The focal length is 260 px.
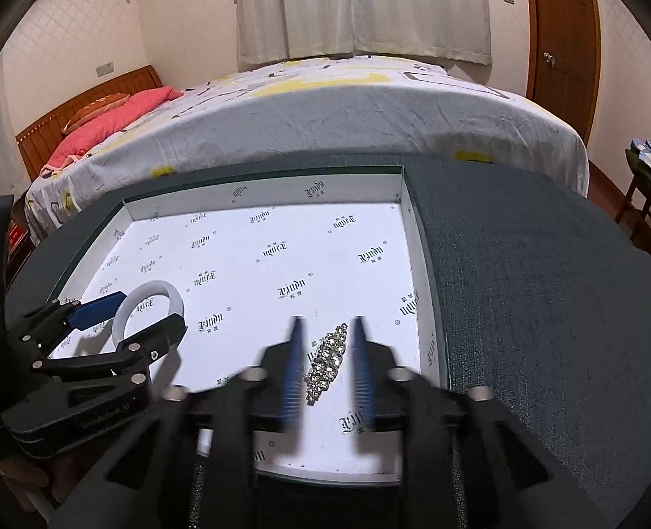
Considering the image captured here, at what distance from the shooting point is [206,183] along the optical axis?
0.233 meters

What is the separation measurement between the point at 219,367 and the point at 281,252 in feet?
0.314

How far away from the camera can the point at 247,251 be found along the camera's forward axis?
0.654ft

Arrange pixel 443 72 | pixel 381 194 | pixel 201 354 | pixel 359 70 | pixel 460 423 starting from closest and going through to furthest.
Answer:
pixel 460 423
pixel 201 354
pixel 381 194
pixel 359 70
pixel 443 72

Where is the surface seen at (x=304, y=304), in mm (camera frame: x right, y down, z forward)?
(-13, 24, 160)

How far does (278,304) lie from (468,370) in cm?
12.1

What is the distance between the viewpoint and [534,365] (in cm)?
11.0

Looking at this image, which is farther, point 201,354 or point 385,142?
point 385,142

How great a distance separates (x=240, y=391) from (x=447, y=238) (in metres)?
0.185

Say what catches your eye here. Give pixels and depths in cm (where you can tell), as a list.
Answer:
- rhinestone hair clip (327, 361): 13.1 cm
- dark green-grey mat (518, 283): 15.2 cm
- door (565, 42)

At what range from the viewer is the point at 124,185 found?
1.534ft

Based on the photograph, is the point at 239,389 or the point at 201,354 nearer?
the point at 239,389

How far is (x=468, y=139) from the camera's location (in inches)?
12.63

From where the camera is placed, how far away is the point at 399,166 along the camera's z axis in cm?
19.5

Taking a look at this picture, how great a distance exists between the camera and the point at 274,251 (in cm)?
19.5

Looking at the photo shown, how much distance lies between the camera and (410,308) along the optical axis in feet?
0.485

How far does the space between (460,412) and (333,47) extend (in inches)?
69.77

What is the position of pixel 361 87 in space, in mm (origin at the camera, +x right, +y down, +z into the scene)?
(53, -259, 317)
